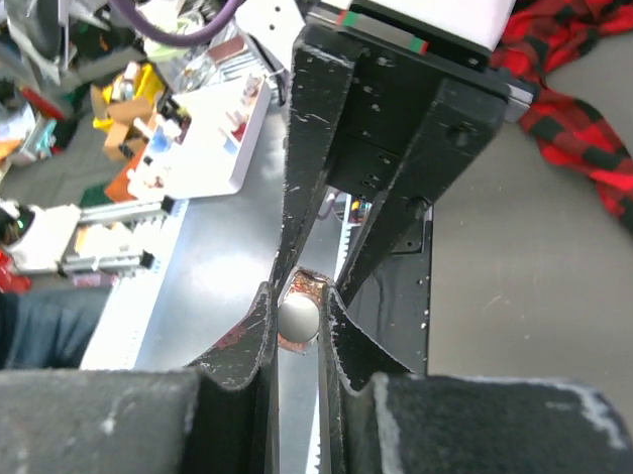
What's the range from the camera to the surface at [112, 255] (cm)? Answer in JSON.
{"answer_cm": 75.8}
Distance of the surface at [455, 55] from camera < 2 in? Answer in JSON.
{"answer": false}
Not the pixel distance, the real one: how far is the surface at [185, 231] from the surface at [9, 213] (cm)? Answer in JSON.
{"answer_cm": 40.7}
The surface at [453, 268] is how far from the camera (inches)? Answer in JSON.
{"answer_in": 19.1}
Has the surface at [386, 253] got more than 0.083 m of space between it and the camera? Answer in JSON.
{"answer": true}
